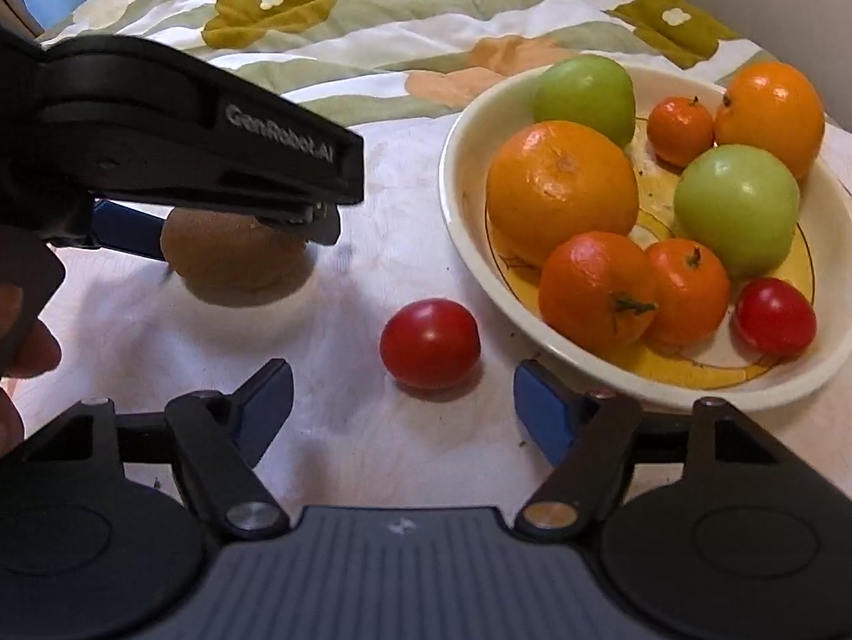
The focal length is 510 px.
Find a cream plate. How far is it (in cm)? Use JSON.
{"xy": [827, 265], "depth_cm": 16.9}
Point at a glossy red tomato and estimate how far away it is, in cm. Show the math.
Location: (432, 341)
Opposite edges: (380, 354), (479, 336)
Size in the image = √((479 - 380)² + (354 - 336)²) = 101 px
Physical size ≈ 3.3 cm
Depth = focal length × physical size / size in the image = 510 × 3.3 / 101 = 16.7 cm
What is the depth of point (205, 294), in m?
0.21
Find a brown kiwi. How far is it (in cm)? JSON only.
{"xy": [213, 250], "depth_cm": 19.2}
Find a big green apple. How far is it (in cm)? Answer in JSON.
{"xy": [737, 197], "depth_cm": 15.8}
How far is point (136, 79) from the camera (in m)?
0.08
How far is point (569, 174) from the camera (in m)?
0.17
